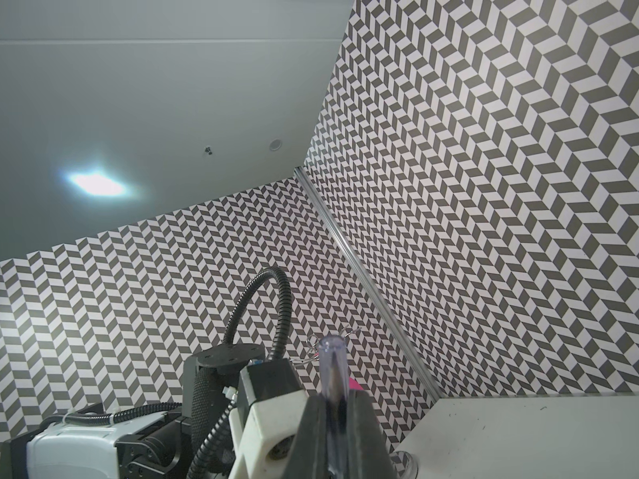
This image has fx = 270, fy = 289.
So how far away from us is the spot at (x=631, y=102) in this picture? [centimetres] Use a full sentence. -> Measured from the camera, the spot at (x=631, y=102) is 35.2 cm away.
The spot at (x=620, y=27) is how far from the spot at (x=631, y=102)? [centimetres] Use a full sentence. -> The spot at (x=631, y=102) and the spot at (x=620, y=27) are 8.8 cm apart.
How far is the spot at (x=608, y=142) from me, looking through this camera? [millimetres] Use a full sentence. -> The camera is separated from the spot at (x=608, y=142) by 378 mm.
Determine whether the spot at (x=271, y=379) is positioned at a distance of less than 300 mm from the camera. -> yes
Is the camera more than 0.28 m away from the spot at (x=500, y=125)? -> yes
